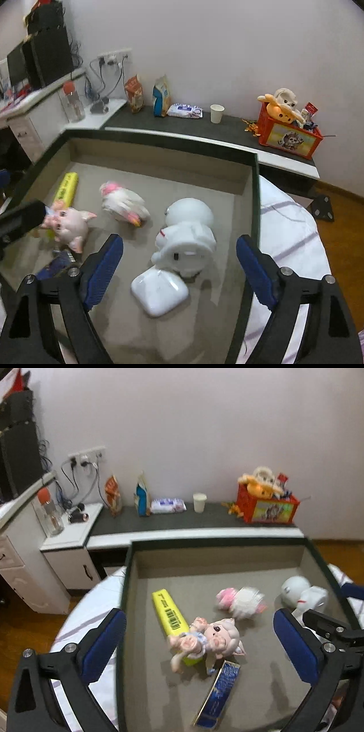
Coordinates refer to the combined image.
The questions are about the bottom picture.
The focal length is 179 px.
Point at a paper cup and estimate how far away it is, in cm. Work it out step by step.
Position in the image: (199, 502)
Edge pixels: (199, 493), (200, 513)
Span in pixels = sqrt((200 - 199)**2 + (513 - 493)**2) = 20 px
Actual span ~ 11.3 cm
Distance = focal length * actual span / span in pixels = 179 * 11.3 / 20 = 101.1 cm
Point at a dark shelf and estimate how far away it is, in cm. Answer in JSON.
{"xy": [173, 518], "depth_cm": 91.5}
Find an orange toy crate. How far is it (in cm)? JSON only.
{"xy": [266, 507], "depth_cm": 87.8}
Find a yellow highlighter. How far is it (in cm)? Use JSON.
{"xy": [170, 614], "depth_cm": 19.4}
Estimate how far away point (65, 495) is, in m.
0.831
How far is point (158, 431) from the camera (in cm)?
73.1
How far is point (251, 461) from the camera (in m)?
0.914
